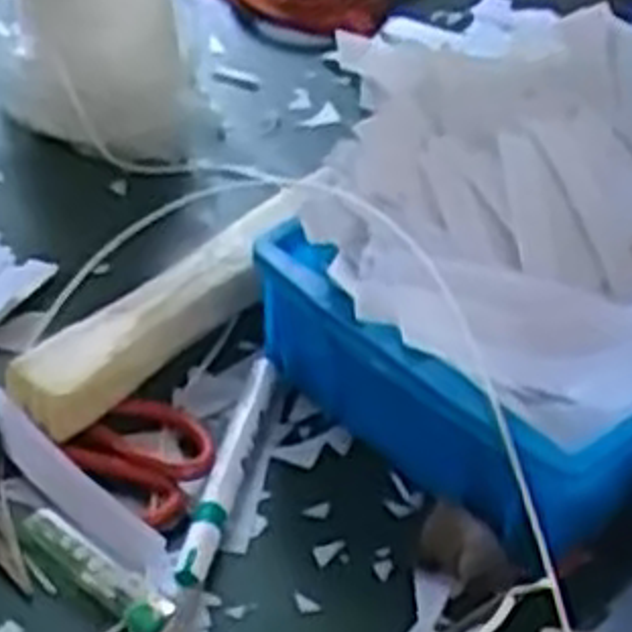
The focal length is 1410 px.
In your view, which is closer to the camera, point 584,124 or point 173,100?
point 584,124

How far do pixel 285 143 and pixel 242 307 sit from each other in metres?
0.182

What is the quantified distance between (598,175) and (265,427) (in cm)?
21.4

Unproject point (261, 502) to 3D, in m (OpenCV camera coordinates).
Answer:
(-0.025, 0.087, 0.654)

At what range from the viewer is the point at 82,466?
0.652 m

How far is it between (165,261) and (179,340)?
0.156ft

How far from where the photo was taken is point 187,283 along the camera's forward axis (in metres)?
0.712

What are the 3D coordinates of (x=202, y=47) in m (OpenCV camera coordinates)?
(-0.073, -0.171, 0.913)

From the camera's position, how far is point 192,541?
62.1cm

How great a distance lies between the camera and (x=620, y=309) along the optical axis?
68.6cm

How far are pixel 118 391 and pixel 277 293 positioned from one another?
89mm

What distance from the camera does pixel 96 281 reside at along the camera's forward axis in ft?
2.397

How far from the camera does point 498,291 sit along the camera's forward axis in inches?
26.12

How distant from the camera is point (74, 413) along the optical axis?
0.658 m

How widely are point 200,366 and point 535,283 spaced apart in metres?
0.171

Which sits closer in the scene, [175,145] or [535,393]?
[535,393]

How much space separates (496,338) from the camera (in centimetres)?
64.2

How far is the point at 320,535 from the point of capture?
64.9cm

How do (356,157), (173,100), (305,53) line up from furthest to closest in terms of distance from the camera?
(305,53)
(173,100)
(356,157)

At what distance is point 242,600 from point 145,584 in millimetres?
45

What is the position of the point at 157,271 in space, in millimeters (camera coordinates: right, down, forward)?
(-81, -23, 724)

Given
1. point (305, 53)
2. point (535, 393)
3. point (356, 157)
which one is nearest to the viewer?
point (535, 393)

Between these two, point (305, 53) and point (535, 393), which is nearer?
point (535, 393)
